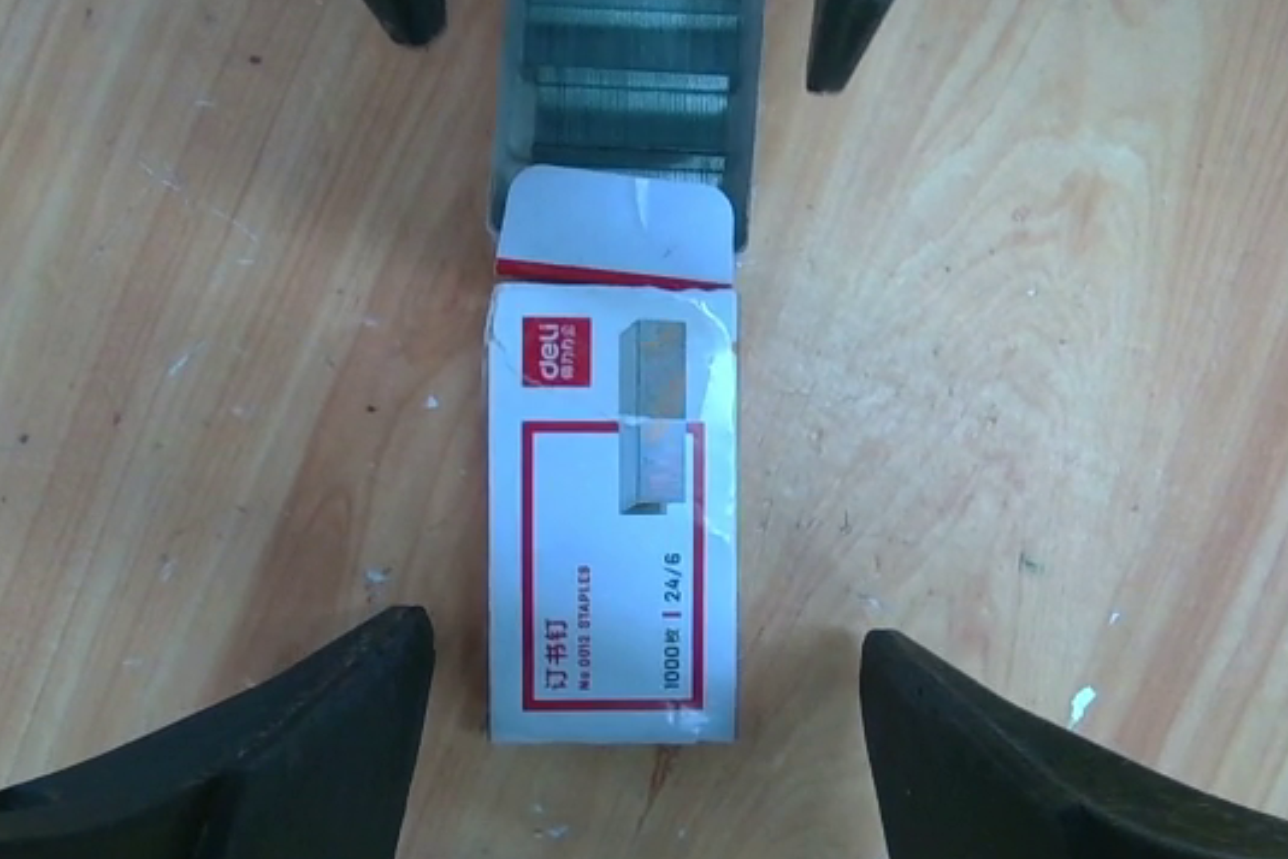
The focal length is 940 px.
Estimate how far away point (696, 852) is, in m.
0.156
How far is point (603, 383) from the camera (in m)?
0.138
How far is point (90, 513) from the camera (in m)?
0.149
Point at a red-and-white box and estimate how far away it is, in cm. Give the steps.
Position in the image: (612, 347)
Opposite edges: (613, 174), (613, 742)
Size in the image = 742 - 174 = 568 px
True size ~ 8.4 cm
Distance = focal length * true size / size in the image = 940 * 8.4 / 568 = 13.9 cm
